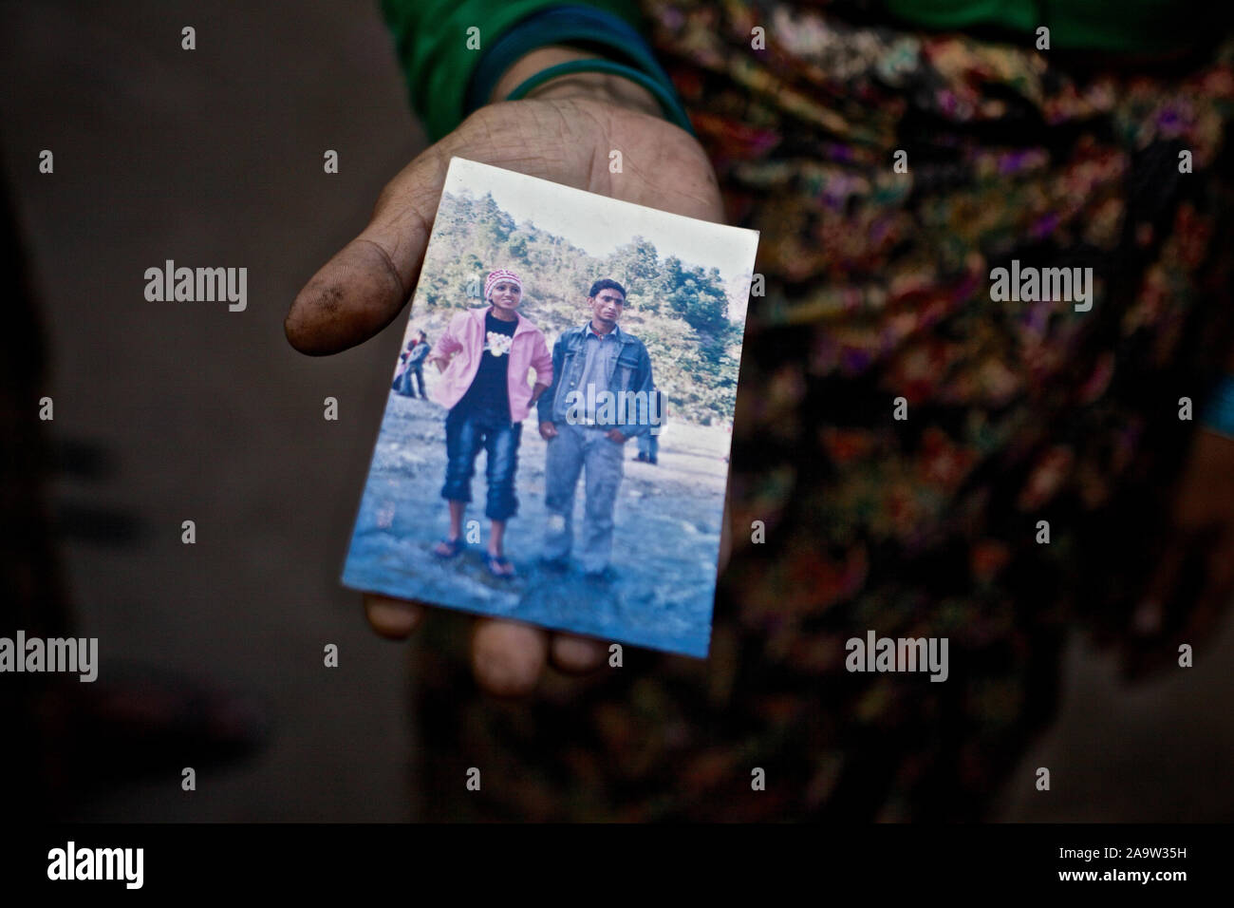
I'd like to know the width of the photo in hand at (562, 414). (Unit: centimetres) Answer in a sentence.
The breadth of the photo in hand at (562, 414) is about 10.7 cm.
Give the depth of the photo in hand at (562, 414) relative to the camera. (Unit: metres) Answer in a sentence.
From the lens, the photo in hand at (562, 414) is about 0.337 m away.
